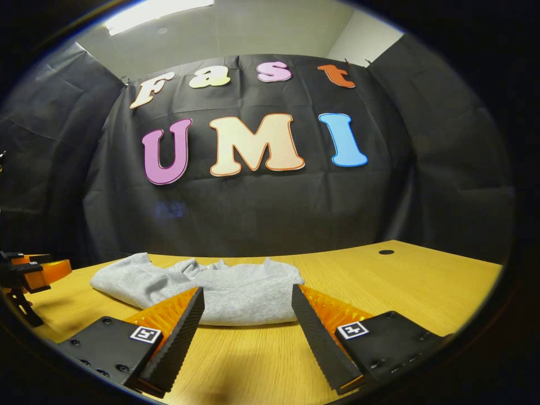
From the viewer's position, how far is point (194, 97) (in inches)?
27.26

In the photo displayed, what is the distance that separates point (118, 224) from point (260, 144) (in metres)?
0.81

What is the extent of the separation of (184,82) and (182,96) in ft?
0.47

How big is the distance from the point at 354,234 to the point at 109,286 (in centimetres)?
83.3

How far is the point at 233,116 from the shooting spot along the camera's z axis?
0.70 metres

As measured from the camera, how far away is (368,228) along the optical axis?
2.264 ft

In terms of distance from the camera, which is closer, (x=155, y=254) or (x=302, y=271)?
(x=302, y=271)

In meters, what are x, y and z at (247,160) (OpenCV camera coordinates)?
(-0.083, -0.187, 0.680)

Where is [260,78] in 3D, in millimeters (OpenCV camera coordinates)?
(-21, -743, 736)

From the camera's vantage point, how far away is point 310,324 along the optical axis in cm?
8.8

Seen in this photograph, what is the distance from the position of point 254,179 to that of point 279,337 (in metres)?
0.59

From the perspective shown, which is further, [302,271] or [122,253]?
[122,253]

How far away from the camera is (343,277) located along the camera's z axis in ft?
1.31

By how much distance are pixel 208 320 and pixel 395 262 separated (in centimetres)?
52.6

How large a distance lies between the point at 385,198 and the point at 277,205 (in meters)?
0.50

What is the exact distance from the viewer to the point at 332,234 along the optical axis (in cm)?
68.4

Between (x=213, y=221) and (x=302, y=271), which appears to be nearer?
(x=302, y=271)

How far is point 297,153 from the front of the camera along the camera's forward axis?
2.270 ft

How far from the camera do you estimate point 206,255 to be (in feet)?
2.24

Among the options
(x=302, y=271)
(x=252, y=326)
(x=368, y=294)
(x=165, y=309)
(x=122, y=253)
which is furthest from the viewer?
(x=122, y=253)

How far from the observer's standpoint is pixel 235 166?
0.68 meters

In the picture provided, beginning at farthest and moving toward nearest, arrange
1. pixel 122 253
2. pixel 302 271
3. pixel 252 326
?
1. pixel 122 253
2. pixel 302 271
3. pixel 252 326

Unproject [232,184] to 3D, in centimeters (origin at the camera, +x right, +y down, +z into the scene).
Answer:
(-14.2, -8.0, 67.7)
